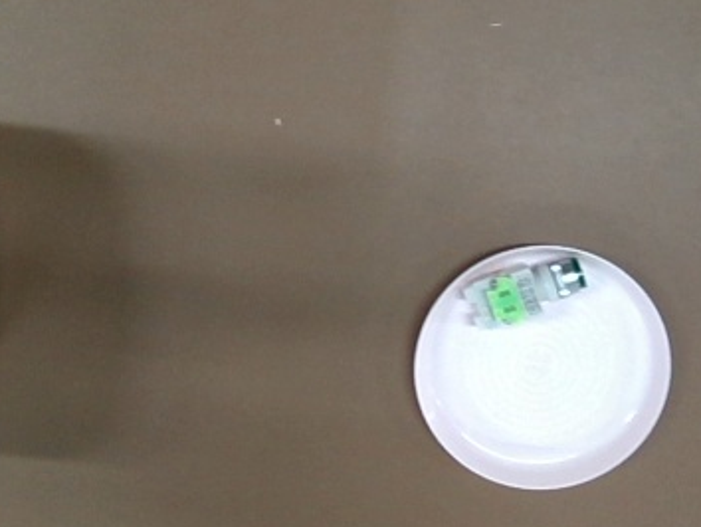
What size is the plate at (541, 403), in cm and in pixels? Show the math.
True size ≈ 18.6 cm
Edge pixels: (414, 367), (670, 367)
Size in the image = 670 - 414 = 256 px
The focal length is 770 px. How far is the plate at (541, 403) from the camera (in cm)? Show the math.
Depth = focal length · true size / size in the image = 770 · 18.6 / 256 = 55.9 cm
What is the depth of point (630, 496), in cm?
58.9
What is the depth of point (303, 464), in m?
0.599
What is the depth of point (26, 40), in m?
0.550
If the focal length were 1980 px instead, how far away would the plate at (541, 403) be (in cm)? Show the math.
Depth = focal length · true size / size in the image = 1980 · 18.6 / 256 = 143.9 cm
